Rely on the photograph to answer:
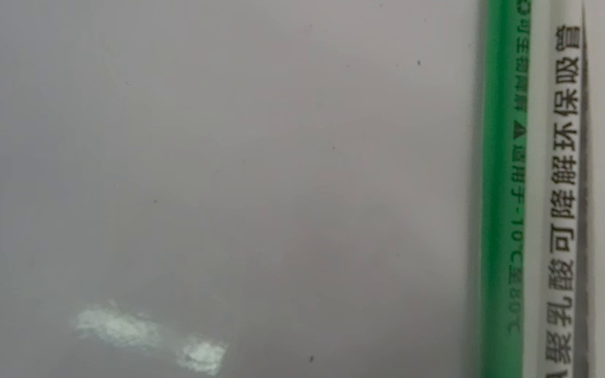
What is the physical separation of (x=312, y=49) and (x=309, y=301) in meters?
0.053

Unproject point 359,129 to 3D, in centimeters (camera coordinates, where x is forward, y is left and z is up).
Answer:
(11.3, -1.4, 1.3)

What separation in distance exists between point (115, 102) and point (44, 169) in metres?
0.018

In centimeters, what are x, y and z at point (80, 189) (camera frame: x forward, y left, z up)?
(11.6, 4.3, 0.1)

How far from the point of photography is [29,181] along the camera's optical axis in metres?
0.116

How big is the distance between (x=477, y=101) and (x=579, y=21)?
0.033m

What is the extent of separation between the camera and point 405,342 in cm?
11.1

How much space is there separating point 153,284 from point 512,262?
0.255 ft

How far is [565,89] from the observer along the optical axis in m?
0.107

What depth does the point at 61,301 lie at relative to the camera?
115mm

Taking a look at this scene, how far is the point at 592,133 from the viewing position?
107 millimetres

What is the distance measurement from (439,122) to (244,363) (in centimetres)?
6.5

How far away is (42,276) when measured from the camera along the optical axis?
0.379 ft

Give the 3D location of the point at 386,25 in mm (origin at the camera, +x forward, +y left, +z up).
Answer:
(114, -20, 37)

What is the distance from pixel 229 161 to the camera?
114 millimetres

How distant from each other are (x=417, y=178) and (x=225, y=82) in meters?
0.047

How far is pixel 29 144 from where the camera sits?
0.116 metres

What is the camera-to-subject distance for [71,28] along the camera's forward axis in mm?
117
